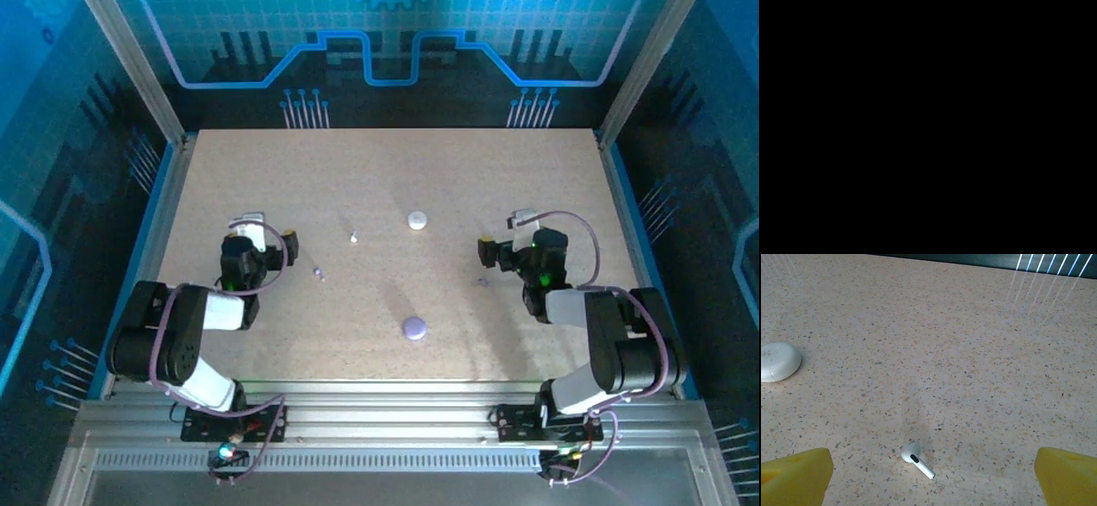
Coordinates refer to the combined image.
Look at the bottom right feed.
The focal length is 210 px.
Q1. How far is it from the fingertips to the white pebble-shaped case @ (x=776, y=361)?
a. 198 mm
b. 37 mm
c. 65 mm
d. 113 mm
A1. a

